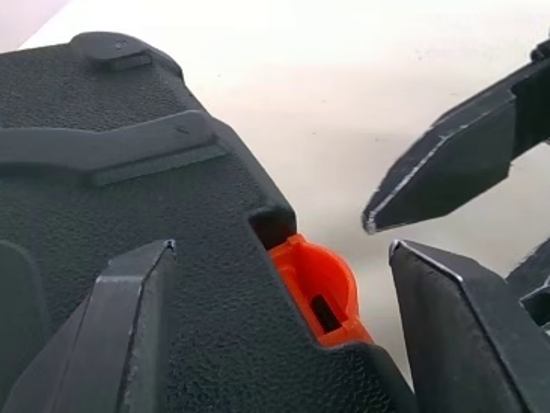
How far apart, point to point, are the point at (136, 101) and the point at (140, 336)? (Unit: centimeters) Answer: Around 10.3 centimeters.
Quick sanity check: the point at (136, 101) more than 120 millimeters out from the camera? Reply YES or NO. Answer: YES
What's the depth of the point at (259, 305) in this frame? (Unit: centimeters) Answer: Roughly 11.0 centimeters.
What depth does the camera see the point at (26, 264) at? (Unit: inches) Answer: Somewhere near 4.4 inches.
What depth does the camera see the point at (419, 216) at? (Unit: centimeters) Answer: 15.1 centimeters.
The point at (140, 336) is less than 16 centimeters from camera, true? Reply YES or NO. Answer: YES
